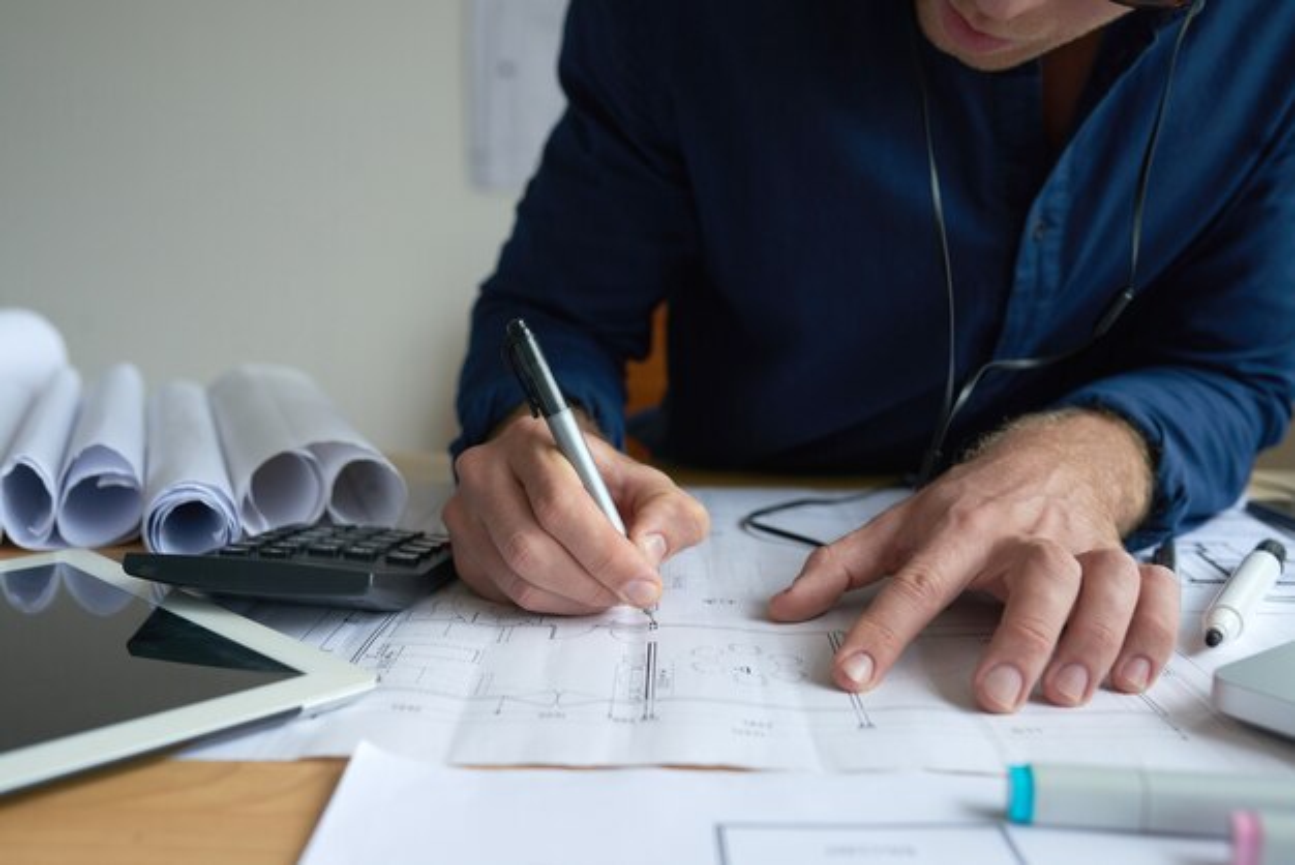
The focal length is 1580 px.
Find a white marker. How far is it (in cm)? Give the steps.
Position in the image: (1244, 592)
Endpoints: (1207, 644), (1279, 543)
Apparent span = √((1279 - 1207)² + (644 - 543)²) = 124 px
Physical span ≈ 5.8 cm
Depth = focal length · physical span / apparent span = 1580 · 5.8 / 124 = 73.9 cm
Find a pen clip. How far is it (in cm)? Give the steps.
Position in the image: (532, 371)
Endpoints: (509, 321), (553, 414)
Apparent span = √((553 - 509)² + (414 - 321)²) = 103 px
Physical span ≈ 4.8 cm
Depth = focal length · physical span / apparent span = 1580 · 4.8 / 103 = 73.6 cm
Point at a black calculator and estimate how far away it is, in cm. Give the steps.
Position in the image: (313, 568)
Endpoints: (127, 568), (449, 563)
Apparent span = √((449 - 127)² + (568 - 563)²) = 322 px
Physical span ≈ 14.6 cm
Depth = focal length · physical span / apparent span = 1580 · 14.6 / 322 = 71.6 cm
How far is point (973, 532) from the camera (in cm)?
72.5
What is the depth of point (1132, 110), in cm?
93.7
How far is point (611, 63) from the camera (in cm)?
101.0
